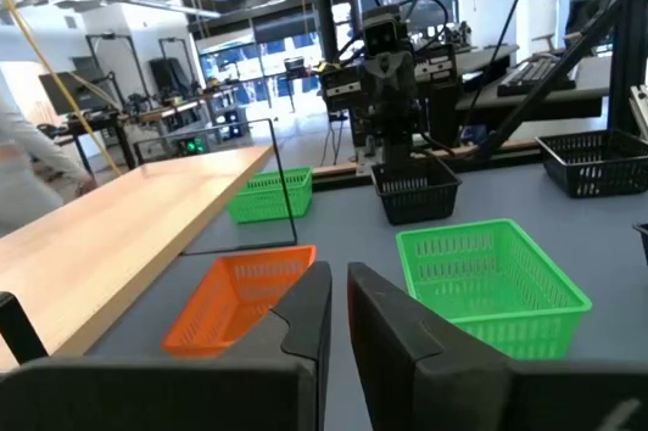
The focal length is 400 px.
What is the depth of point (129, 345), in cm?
41.6
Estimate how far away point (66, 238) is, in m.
0.310
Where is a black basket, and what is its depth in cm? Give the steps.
Position in the image: (428, 199)
Edges: (379, 195), (459, 184)
Size in the image = sqrt((459 - 379)^2 + (195 - 184)^2) = 81 px
Physical size ≈ 10.8 cm
Distance from the camera = focal length * physical size / size in the image = 400 * 10.8 / 81 = 53.3 cm
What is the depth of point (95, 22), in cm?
369.0
